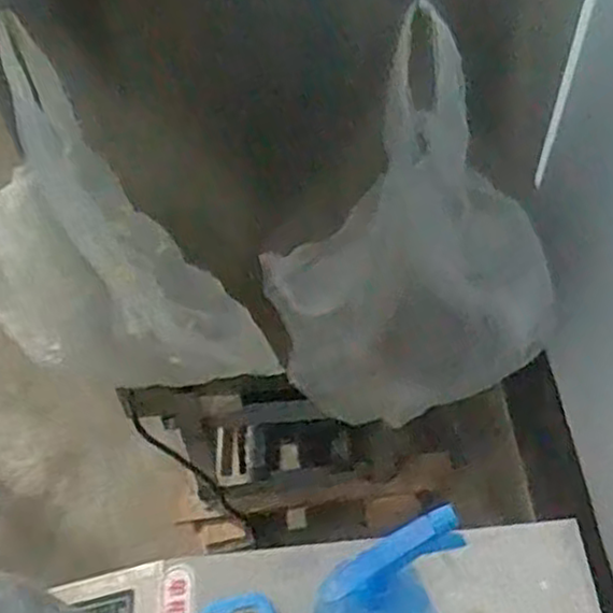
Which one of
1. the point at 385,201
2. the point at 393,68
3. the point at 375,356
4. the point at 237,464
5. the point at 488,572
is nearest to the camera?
the point at 488,572

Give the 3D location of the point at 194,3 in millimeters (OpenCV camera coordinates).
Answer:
(-112, -308, 807)

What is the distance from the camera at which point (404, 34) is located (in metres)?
0.749

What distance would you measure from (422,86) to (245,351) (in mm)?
370

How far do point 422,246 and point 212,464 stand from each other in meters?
0.700

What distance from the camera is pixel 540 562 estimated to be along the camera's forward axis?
0.639 m

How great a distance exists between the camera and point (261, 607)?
0.626 metres

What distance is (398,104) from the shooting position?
81.1cm

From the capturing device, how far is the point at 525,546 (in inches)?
25.44

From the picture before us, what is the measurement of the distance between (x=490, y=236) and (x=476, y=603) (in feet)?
1.415

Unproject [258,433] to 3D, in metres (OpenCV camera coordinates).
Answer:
(-0.087, 0.242, 1.505)

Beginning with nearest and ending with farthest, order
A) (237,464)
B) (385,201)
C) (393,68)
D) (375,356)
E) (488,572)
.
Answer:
(488,572), (393,68), (385,201), (375,356), (237,464)

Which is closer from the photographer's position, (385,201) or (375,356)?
(385,201)

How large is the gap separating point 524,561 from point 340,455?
890 millimetres

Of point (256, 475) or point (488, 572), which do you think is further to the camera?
point (256, 475)

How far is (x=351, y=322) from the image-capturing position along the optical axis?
98.0 centimetres

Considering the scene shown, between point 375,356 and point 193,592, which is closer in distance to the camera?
point 193,592

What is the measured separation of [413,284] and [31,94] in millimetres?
457

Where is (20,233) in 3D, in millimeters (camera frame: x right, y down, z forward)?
(-328, -84, 946)

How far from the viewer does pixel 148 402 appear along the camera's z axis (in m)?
1.296

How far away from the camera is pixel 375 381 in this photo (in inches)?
39.73

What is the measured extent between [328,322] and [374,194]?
0.620 feet

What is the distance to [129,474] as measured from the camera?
1694 mm
